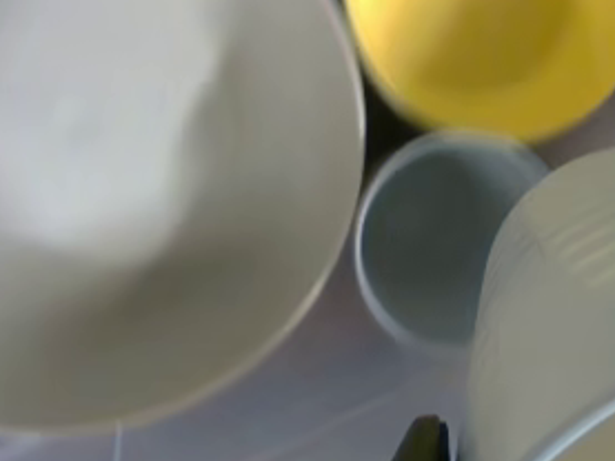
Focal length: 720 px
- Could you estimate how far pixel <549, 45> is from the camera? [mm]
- 293 mm
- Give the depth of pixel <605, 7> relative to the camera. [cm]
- 26.9 cm
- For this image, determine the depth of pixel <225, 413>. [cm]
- 35.7 cm
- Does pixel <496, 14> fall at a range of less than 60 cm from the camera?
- yes
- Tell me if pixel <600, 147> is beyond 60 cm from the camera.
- no
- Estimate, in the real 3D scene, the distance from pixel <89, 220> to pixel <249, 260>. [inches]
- 2.5 in
